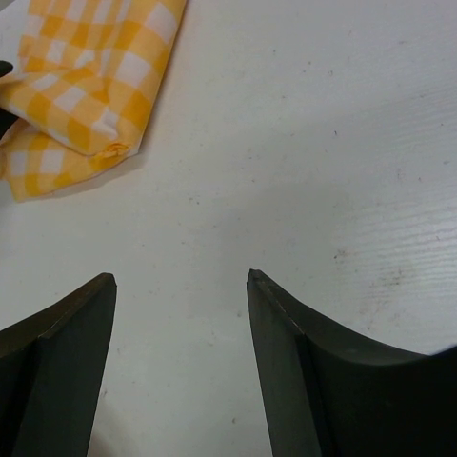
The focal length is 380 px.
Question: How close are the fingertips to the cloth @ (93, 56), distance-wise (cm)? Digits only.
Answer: 31

